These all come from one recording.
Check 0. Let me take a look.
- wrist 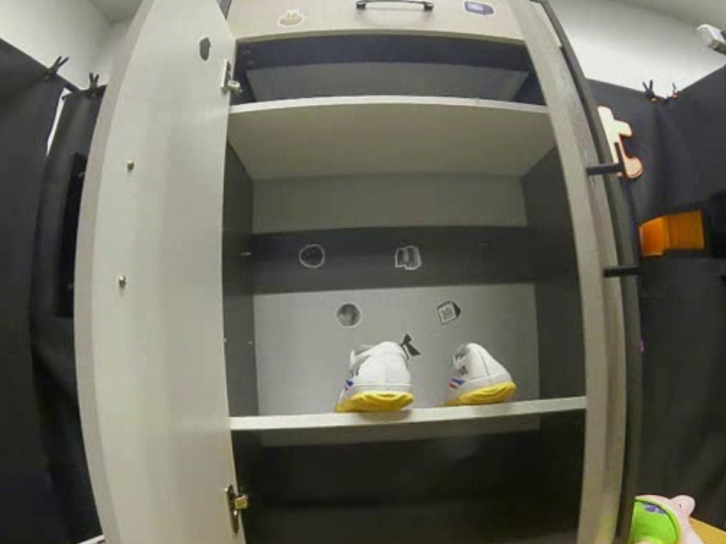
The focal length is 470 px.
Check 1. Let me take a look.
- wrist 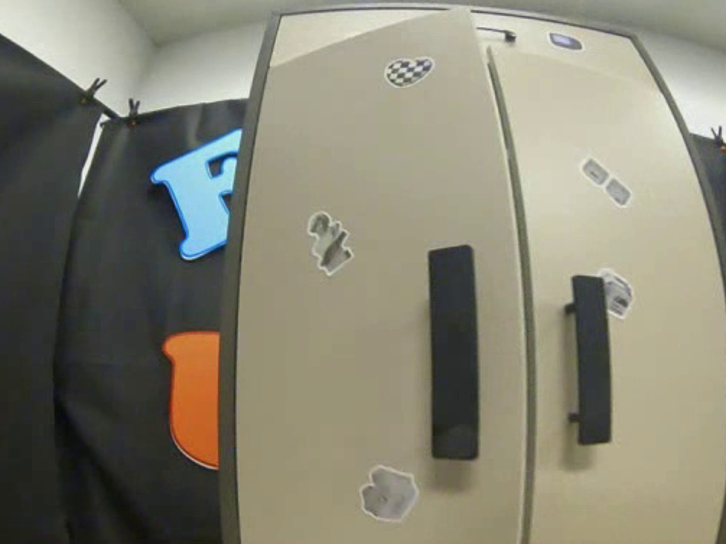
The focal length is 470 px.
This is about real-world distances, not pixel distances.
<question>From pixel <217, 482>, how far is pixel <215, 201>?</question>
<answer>~67.5 cm</answer>
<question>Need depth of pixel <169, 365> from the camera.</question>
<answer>~85.4 cm</answer>
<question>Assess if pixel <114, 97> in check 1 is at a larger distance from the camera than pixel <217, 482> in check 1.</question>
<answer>Yes</answer>
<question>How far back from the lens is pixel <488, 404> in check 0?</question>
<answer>~46.5 cm</answer>
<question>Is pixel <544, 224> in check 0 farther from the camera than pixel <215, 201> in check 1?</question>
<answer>No</answer>
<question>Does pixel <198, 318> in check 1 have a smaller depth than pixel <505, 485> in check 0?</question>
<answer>No</answer>
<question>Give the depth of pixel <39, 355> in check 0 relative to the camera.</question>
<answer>~81.4 cm</answer>
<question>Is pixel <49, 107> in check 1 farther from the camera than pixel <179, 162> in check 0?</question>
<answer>Yes</answer>
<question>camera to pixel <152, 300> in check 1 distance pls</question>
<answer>~90.4 cm</answer>
